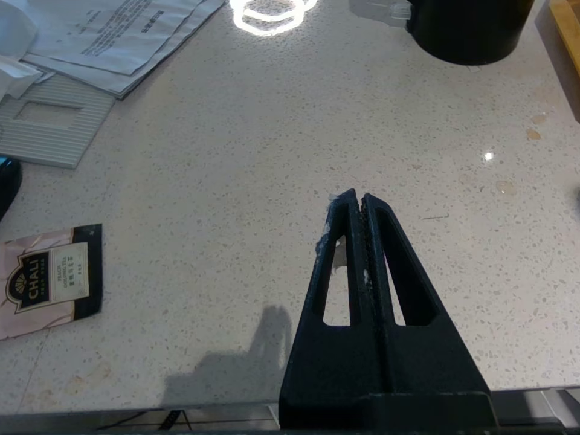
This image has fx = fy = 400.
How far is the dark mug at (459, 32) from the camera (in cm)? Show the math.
Real size: about 12.5 cm
Endpoints: (409, 32), (520, 32)
Size in the image = 520 - 409 = 111 px
Distance from the camera = focal length * real size / size in the image = 400 * 12.5 / 111 = 45.0 cm
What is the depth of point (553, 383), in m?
0.30
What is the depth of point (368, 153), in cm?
40.4
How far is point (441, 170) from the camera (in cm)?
39.3
